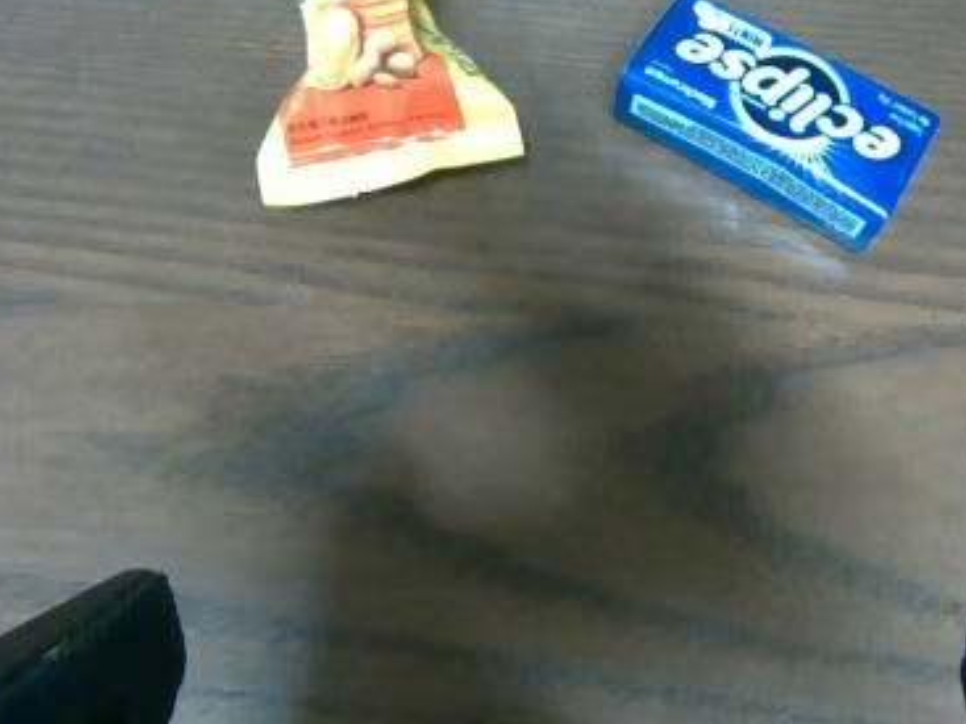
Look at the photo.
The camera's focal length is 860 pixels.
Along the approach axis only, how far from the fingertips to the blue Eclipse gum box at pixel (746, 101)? 14.7 cm
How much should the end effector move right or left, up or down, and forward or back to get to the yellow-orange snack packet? Left 4.2 cm / up 2.6 cm / forward 14.1 cm
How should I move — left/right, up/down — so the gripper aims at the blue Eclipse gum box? Right 4.5 cm / up 2.6 cm
